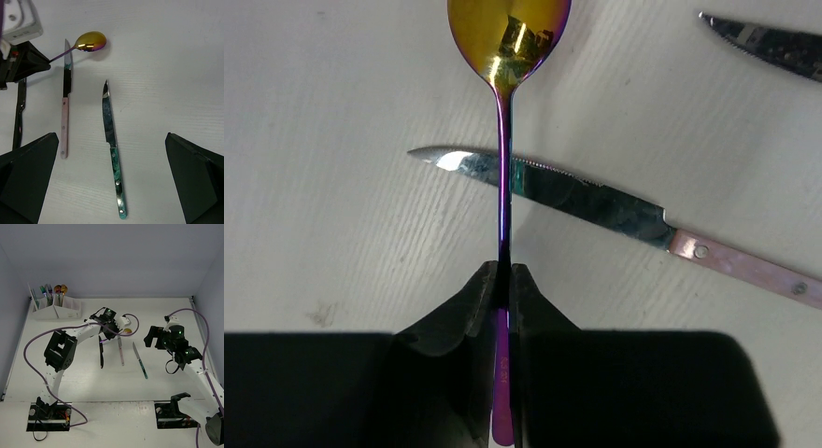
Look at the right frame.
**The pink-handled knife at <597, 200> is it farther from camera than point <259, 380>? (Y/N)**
Y

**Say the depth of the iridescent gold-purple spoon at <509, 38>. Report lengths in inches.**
4.6 in

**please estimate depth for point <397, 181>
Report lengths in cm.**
16.4 cm

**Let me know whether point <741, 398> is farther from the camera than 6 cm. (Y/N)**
N

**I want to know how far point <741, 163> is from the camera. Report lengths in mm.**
150 mm

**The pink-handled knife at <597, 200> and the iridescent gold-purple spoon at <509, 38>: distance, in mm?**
73 mm

